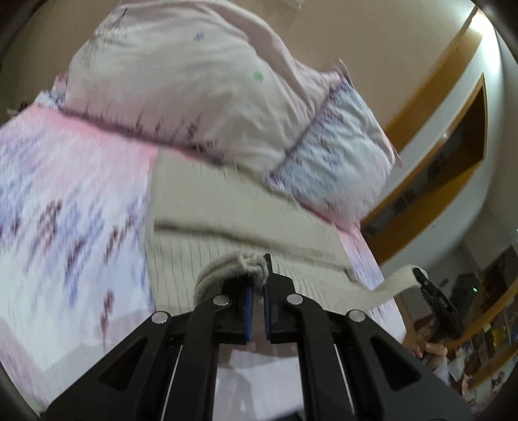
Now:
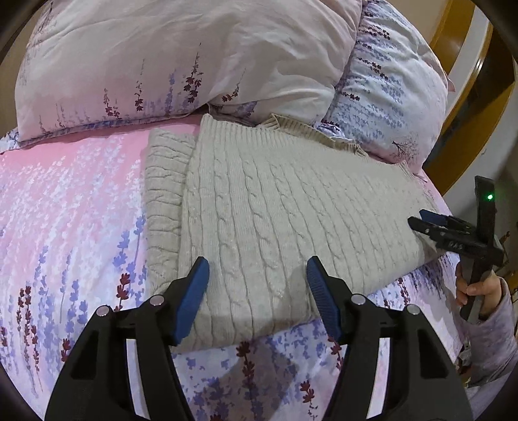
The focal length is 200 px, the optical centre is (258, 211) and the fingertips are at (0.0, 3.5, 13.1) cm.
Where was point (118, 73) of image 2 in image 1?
[153, 103]
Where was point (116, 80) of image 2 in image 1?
[150, 107]
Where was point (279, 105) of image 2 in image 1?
[240, 157]
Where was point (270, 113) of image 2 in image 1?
[233, 160]
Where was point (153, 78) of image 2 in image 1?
[172, 116]
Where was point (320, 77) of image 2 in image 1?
[275, 144]
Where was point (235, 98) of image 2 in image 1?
[215, 146]
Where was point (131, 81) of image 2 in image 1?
[159, 112]
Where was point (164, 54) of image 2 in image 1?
[183, 104]
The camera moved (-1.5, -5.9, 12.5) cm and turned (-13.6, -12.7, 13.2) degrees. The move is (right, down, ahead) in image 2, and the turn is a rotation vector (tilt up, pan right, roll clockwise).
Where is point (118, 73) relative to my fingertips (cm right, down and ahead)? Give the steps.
In image 1: (153, 103)
Lens distortion: too large to triangulate
Estimated depth: about 12.7 cm
Right of the camera: about -14.2 cm
Down from the camera: about -14.0 cm
From the fingertips = (right, down, depth) - fingertips = (-14.2, -14.0, 12.7) - (0.0, 3.5, 13.1) = (-14.2, -17.5, -0.4) cm
Would the fingertips close on that exact spot? no
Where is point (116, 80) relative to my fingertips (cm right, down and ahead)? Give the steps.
In image 1: (150, 107)
Lens distortion: too large to triangulate
Estimated depth: about 13.2 cm
Right of the camera: about -14.7 cm
Down from the camera: about -13.5 cm
From the fingertips = (right, down, depth) - fingertips = (-14.7, -13.5, 13.2) - (0.0, 3.5, 13.1) = (-14.7, -17.0, 0.1) cm
Would the fingertips close on that exact spot? no
